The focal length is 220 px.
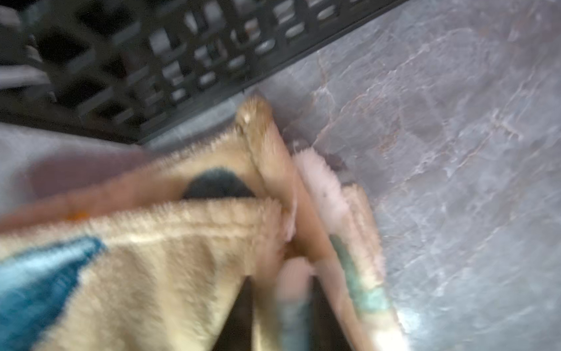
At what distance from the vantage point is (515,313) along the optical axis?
0.139 m

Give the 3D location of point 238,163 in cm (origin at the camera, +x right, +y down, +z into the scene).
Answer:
(-2.6, -0.7, 14.1)

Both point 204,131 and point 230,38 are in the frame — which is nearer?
point 230,38

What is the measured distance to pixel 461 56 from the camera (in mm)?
144

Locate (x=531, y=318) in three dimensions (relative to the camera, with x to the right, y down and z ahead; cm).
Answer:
(15.4, 8.1, 13.7)

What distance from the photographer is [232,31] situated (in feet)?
0.358

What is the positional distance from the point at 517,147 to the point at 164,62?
21.3 centimetres

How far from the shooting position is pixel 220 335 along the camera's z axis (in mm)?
68

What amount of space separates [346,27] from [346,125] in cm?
6.0

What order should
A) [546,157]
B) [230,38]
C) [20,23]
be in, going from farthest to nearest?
[546,157] → [230,38] → [20,23]

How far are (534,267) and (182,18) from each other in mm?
232

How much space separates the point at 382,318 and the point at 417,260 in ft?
0.154

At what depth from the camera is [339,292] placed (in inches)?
4.04

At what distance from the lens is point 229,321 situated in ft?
0.238

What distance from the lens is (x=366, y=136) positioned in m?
0.150

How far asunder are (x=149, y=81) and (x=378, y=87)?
14.0 centimetres

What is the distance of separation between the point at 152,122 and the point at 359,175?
14.2 centimetres

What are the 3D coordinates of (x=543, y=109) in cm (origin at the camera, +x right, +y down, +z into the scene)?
(16.9, -3.9, 13.8)

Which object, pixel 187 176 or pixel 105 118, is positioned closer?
pixel 105 118

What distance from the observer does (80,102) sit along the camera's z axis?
0.348ft

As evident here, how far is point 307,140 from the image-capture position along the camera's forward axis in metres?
0.155

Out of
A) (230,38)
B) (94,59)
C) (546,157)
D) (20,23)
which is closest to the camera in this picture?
(20,23)

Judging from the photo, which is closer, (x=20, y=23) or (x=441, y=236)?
(x=20, y=23)
